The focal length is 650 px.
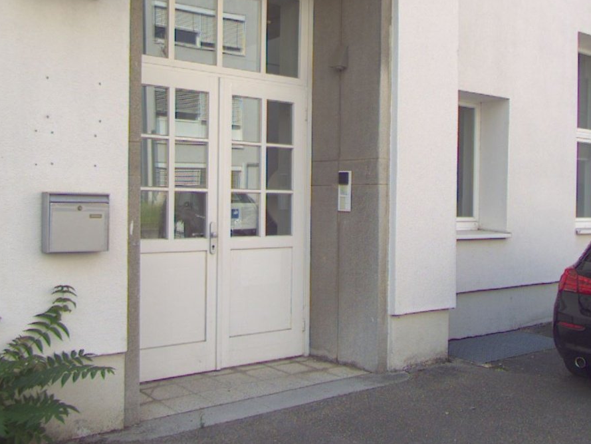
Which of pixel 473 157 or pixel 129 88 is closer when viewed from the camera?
pixel 129 88

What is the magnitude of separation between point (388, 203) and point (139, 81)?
2204 mm

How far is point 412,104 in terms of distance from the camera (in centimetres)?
553

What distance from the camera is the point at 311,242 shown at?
595 centimetres

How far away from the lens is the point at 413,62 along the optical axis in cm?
555

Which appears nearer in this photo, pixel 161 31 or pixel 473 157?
pixel 161 31

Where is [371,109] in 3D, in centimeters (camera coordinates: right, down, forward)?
(61, -88, 533)

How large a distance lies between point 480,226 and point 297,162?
2.76 metres

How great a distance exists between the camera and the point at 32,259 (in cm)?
358

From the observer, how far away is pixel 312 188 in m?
5.91

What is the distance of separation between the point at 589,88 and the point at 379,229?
220 inches

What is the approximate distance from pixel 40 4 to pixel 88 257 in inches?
55.0

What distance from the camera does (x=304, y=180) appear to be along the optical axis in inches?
234

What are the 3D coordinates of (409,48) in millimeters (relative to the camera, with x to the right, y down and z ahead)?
(960, -1405, 5535)

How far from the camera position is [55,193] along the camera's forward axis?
11.7 ft

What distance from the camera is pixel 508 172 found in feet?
24.5

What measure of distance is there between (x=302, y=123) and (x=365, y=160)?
2.64ft

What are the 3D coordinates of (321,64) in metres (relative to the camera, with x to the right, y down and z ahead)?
(0.23, -1.34, 5.80)

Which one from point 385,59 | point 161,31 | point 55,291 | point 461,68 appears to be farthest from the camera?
point 461,68

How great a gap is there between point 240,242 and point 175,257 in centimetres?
62

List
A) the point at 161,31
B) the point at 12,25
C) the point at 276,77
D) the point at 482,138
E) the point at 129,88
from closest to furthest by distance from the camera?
the point at 12,25 < the point at 129,88 < the point at 161,31 < the point at 276,77 < the point at 482,138

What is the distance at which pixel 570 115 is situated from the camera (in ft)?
29.6
